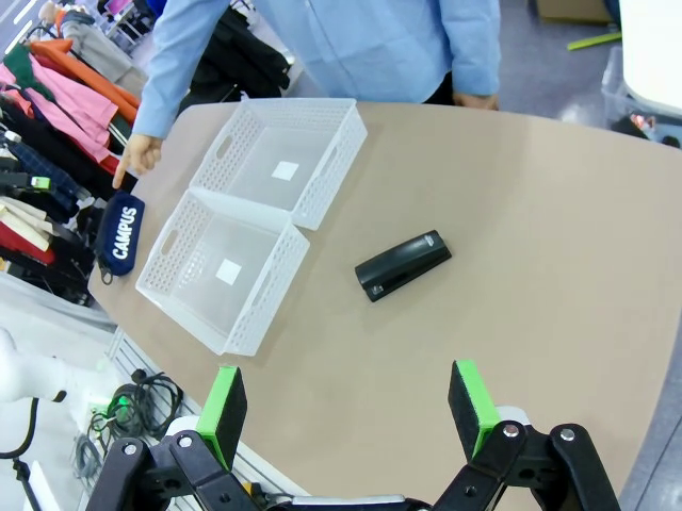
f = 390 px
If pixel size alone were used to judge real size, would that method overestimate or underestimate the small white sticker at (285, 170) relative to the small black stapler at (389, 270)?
Underestimate.
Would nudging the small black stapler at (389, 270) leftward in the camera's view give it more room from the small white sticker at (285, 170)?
No.
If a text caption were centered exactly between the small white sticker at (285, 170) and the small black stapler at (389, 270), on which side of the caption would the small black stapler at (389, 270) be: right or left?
Right.
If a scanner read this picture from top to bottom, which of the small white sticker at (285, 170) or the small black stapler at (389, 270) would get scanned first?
The small white sticker.
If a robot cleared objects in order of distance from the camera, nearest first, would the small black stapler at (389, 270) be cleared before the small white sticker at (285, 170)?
Yes.
